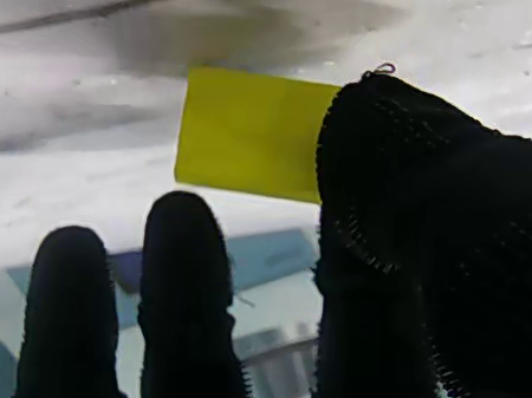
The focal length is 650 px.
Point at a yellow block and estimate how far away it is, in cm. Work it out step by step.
Position in the image: (252, 115)
Edges: (247, 191), (265, 76)
Apparent size = √((265 − 247)² + (191 − 76)²) = 116 px
Physical size ≈ 2.0 cm
Distance from the camera = focal length × physical size / apparent size = 650 × 2.0 / 116 = 11.2 cm
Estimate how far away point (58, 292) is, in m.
0.122
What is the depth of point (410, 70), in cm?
13.4
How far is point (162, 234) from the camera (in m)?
0.125
